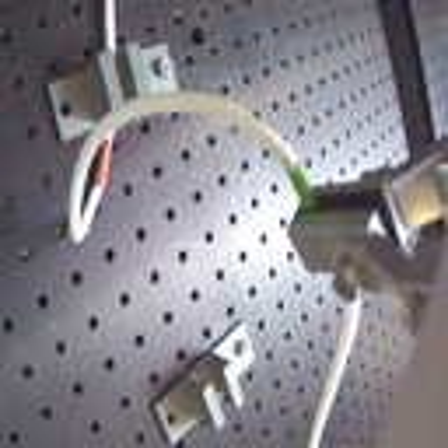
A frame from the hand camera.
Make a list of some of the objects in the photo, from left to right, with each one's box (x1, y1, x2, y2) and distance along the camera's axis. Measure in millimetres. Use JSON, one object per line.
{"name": "gray metal bracket", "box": [49, 42, 178, 144], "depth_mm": 217}
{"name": "gray metal bracket", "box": [154, 322, 256, 444], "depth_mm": 255}

